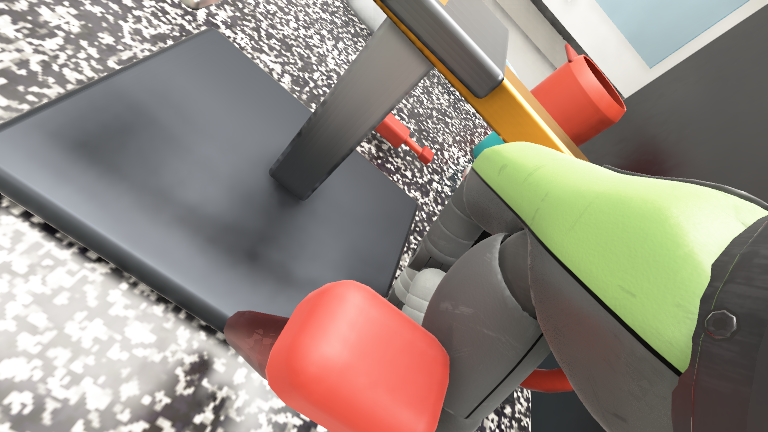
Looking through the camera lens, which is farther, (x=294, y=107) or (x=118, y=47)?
(x=294, y=107)

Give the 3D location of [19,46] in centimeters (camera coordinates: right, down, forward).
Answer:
(-25.0, -11.6, 26.9)

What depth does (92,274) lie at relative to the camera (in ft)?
0.757

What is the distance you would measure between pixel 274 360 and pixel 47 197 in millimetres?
224

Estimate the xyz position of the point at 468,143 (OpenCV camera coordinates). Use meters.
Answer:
(0.139, -0.120, 0.648)

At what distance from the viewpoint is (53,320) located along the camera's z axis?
0.210 metres

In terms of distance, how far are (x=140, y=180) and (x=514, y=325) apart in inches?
10.22

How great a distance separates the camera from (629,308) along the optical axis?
57mm

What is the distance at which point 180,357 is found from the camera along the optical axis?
238mm

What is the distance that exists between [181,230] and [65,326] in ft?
0.257

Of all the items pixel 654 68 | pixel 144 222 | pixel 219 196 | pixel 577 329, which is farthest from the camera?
pixel 654 68

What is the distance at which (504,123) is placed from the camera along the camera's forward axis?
0.228 metres

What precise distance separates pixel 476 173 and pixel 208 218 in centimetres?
21.3

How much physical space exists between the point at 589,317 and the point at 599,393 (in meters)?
0.013

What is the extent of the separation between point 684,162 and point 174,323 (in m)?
0.693

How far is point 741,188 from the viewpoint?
492 mm

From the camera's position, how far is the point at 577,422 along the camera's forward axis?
0.463 metres

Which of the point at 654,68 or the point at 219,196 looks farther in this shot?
the point at 654,68

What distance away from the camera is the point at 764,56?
23.70 inches

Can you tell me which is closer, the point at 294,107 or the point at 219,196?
the point at 219,196

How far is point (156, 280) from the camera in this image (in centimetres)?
23.7

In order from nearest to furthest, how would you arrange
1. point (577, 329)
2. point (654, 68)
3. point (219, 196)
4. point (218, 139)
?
1. point (577, 329)
2. point (219, 196)
3. point (218, 139)
4. point (654, 68)

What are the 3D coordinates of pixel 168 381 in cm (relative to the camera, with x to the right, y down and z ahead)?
(-12.5, 9.6, 22.8)
